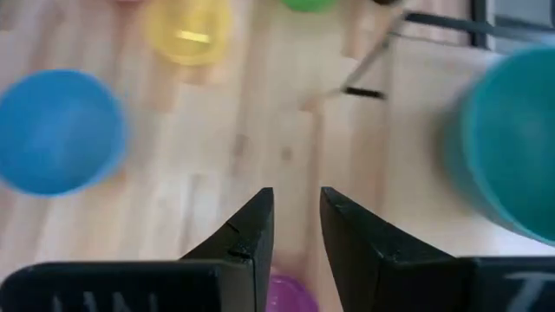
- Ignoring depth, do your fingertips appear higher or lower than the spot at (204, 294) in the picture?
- In the picture, the fingertips appear higher than the spot at (204, 294).
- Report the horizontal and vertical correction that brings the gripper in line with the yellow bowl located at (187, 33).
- Slide 14.5 centimetres to the left and 8.3 centimetres up.
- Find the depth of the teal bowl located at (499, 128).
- That's 26.8 centimetres.
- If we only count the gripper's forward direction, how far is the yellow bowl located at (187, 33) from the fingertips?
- 37.0 centimetres or so.
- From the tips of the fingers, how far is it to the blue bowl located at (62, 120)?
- Distance is 40.4 centimetres.
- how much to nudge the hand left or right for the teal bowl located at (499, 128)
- About 20.3 centimetres to the right.
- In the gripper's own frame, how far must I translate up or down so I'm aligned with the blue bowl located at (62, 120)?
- The up/down offset of the blue bowl located at (62, 120) from the tool axis, in the gripper frame, is 2.9 centimetres down.
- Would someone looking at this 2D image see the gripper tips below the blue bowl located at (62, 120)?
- Yes.
